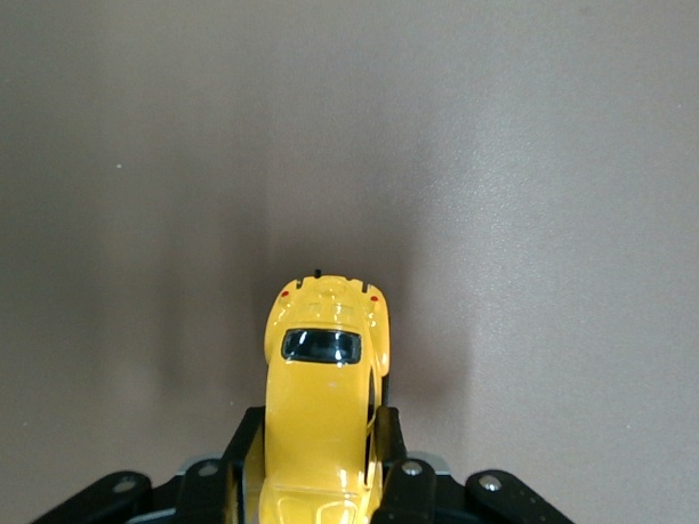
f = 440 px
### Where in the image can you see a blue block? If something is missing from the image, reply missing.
missing

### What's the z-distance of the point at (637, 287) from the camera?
165 millimeters

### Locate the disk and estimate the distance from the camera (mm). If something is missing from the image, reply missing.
missing

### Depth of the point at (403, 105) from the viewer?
167 millimeters

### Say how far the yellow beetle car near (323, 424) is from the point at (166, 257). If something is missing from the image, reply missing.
93 millimeters

